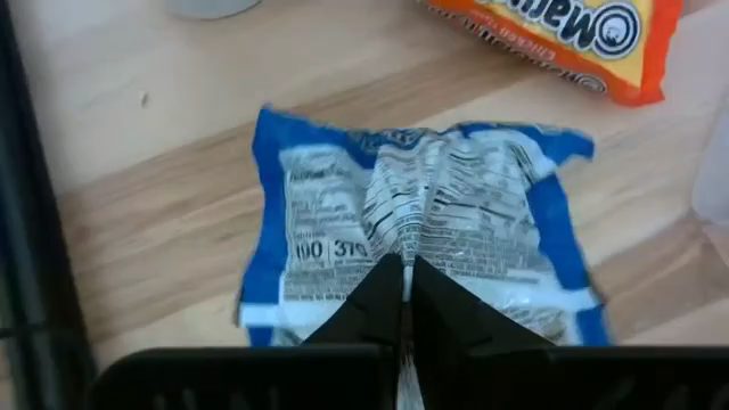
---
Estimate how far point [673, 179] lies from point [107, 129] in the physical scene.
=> ~0.294 metres
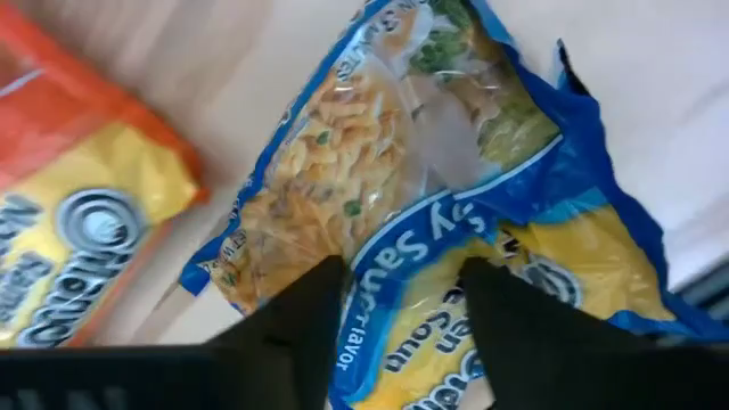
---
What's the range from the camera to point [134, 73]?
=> Depth: 0.112 metres.
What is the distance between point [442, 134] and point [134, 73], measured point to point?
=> About 0.095 metres apart.
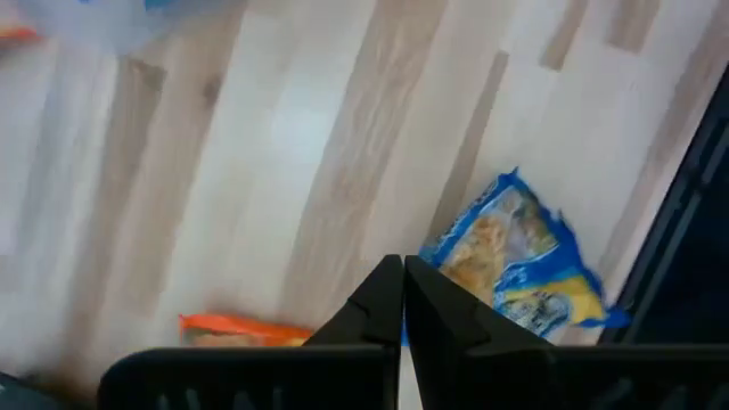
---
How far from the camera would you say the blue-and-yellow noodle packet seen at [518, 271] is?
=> Somewhere near 0.235 metres.
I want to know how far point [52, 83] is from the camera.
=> It's about 0.263 metres away.
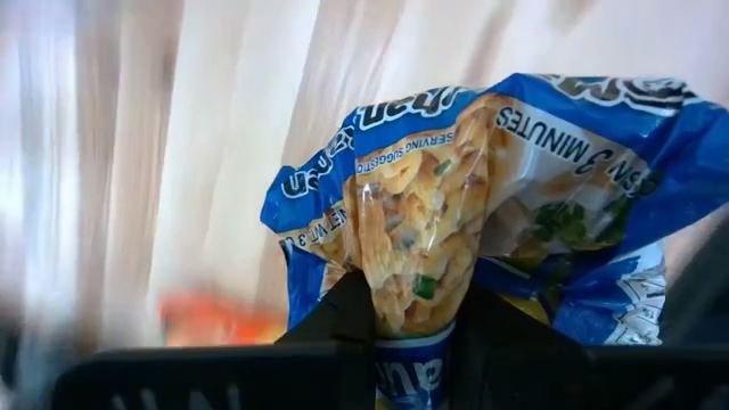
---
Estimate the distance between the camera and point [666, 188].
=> Close to 0.081 metres.
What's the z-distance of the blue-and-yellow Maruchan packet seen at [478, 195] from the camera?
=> About 0.070 metres from the camera.
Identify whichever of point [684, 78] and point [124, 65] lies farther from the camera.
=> point [124, 65]
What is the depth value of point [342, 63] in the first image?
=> Roughly 0.193 metres.
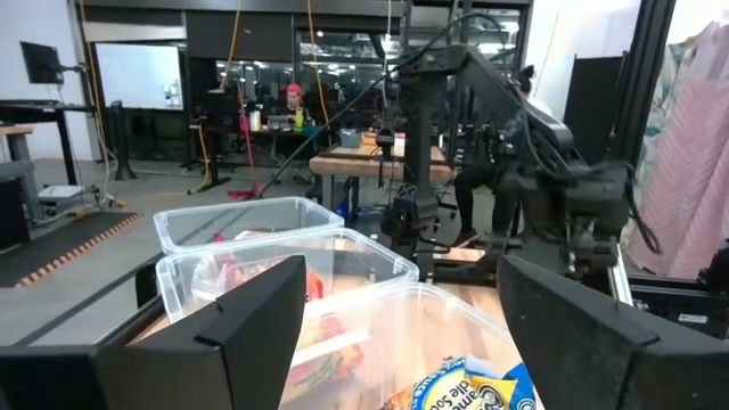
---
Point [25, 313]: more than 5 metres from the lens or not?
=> no
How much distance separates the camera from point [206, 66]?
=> Roughly 4.546 metres.
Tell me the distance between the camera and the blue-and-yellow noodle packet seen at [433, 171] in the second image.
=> 0.090 metres.
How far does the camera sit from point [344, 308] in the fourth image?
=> Depth: 0.072 metres.
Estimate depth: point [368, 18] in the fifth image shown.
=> Approximately 4.499 metres.
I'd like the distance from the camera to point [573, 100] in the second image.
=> About 0.084 metres from the camera.
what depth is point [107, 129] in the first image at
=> 0.183 metres, roughly.
